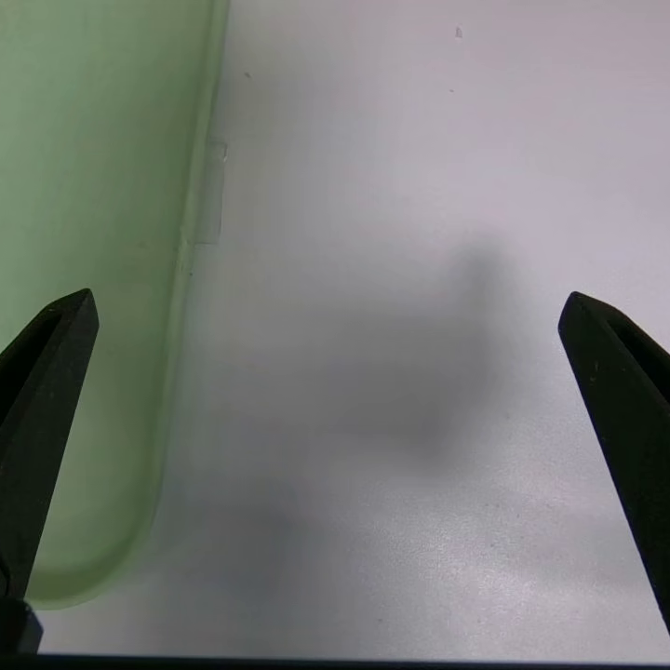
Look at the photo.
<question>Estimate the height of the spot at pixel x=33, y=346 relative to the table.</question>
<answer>0.085 meters</answer>
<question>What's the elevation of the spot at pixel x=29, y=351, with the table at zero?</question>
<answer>0.086 meters</answer>
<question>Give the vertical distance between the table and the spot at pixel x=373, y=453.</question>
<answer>0.000 meters</answer>
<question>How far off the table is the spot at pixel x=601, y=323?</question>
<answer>0.069 meters</answer>
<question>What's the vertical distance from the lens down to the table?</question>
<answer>0.179 meters</answer>
